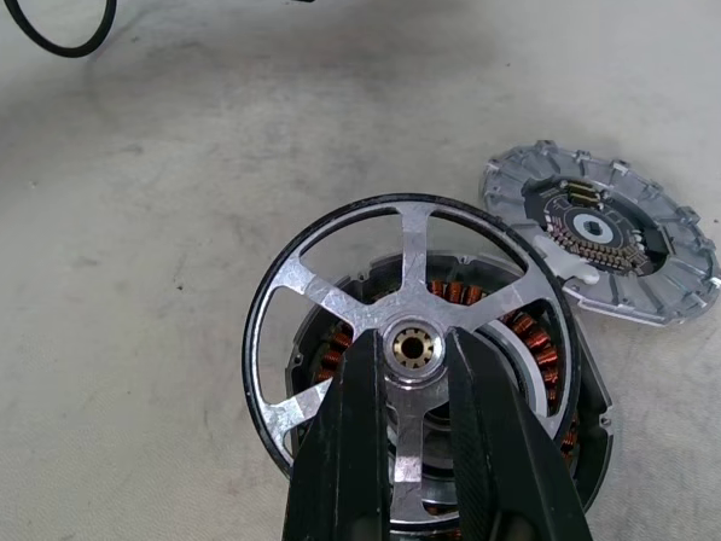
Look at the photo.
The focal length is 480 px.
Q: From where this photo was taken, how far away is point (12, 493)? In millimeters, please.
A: Point (12, 493) sits about 147 mm away.
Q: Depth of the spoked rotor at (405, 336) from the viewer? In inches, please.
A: Approximately 4.1 in.
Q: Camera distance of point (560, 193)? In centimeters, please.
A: About 18.8 cm.
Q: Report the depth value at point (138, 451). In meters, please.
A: Around 0.152 m.
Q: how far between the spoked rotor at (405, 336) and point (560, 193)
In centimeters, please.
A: It's about 11.8 cm.
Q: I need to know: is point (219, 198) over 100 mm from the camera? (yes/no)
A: Yes.
